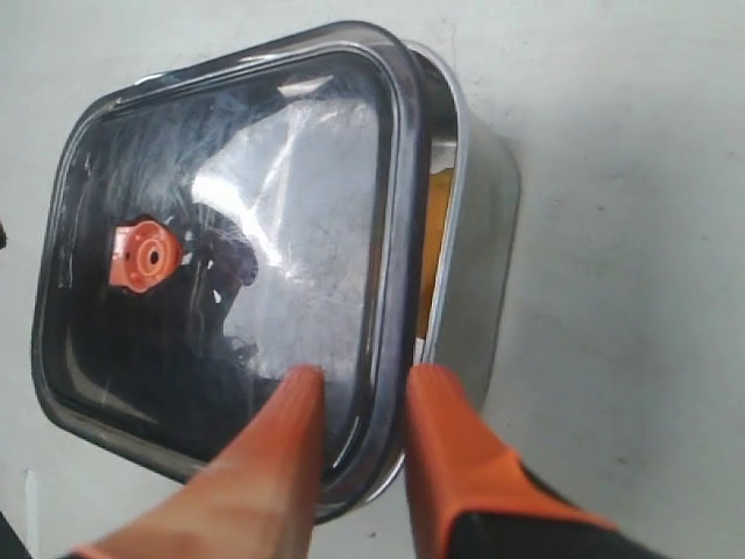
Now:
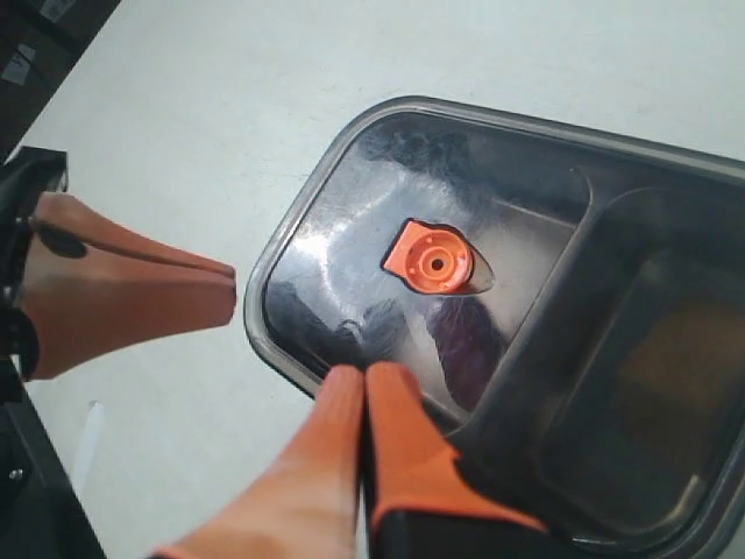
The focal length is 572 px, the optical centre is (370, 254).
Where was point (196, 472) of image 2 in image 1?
[114, 510]
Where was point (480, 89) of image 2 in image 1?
[242, 27]
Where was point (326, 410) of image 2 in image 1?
on the gripper
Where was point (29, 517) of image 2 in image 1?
out of view
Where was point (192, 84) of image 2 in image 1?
[22, 127]
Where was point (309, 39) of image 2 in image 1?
[98, 38]
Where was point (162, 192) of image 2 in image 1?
[26, 247]
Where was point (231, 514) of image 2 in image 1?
on the gripper
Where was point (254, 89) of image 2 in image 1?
[69, 110]
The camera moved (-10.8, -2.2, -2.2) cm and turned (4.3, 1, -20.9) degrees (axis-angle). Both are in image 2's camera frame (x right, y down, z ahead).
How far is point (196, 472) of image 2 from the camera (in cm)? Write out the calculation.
In image 1: (114, 510)
Lens distortion: small
Without the rotation = (114, 510) rotated by (-4.3, -1, 20.9) degrees = (8, 449)
Shift in x = 8 − 196 = -188 px
Pixels from centre = 8 − 370 = -362 px
Depth = (focal length × move right − pixels from centre × move ahead) / shift = (572 × (-10.8) − (-362) × (-2.2)) / (-188) = (-6177.6 − 796.4) / (-188) = -6974 / (-188) = 37.1 cm
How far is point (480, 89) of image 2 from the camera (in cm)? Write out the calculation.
In image 1: (242, 27)
Lens distortion: small
Without the rotation = (242, 27) rotated by (-4.3, -1, 20.9) degrees = (315, 43)
Shift in x = 315 − 480 = -165 px
Pixels from centre = 315 − 370 = -55 px
Depth = (focal length × move right − pixels from centre × move ahead) / shift = (572 × (-10.8) − (-55) × (-2.2)) / (-165) = (-6177.6 − 121) / (-165) = -6298.6 / (-165) = 38.2 cm
